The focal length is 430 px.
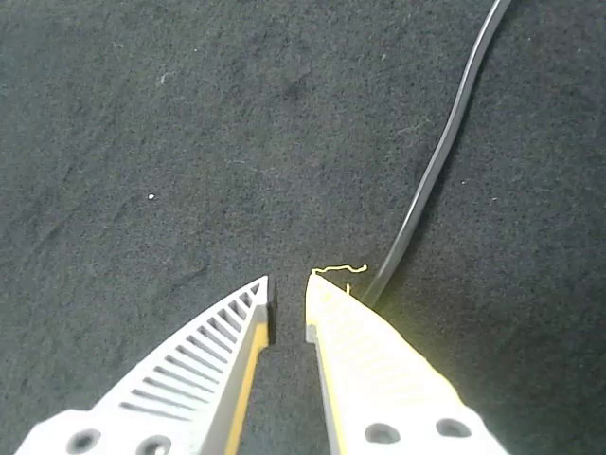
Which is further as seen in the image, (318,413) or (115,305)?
(115,305)

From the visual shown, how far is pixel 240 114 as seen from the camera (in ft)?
0.55

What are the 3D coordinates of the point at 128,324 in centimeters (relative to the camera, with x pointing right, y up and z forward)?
(-6.2, -3.8, 16.2)

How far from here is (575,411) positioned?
0.12 metres

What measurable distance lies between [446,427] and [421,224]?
3.16 inches

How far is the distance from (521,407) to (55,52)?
0.23 metres

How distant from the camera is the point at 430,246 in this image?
14.1cm

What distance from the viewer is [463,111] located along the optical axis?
0.15 meters

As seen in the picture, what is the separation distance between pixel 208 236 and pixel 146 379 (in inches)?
3.03

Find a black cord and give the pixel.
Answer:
[435,171]

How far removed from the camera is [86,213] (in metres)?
0.18

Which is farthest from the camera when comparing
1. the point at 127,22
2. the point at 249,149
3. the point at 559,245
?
the point at 127,22

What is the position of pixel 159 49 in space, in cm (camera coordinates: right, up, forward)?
(-5.7, 7.3, 18.4)

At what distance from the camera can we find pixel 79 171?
18.2 centimetres

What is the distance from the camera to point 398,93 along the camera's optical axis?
15.4 centimetres

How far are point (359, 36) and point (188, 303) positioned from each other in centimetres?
11.8

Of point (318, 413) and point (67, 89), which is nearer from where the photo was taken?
point (318, 413)

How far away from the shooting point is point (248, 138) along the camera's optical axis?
6.51 inches
